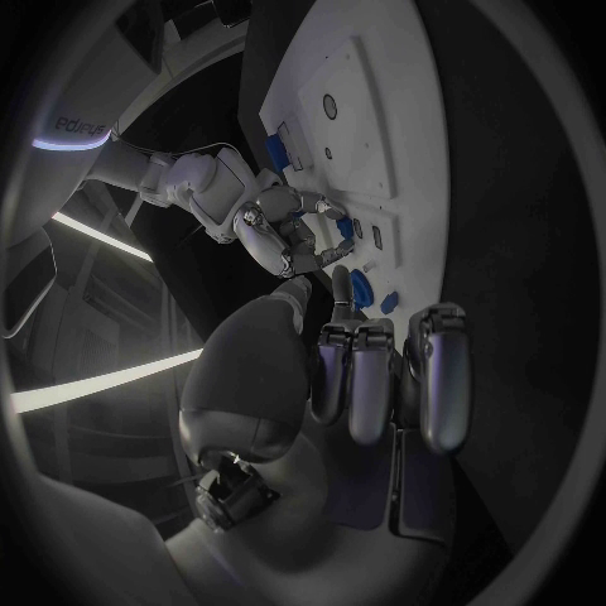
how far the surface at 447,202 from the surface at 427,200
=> 18 millimetres.
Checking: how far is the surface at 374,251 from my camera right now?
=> 201 millimetres.
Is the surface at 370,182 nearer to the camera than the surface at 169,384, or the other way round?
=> The surface at 370,182.
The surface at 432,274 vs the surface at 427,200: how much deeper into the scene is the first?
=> 32 millimetres.
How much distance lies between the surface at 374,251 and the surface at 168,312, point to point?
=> 2645 millimetres.
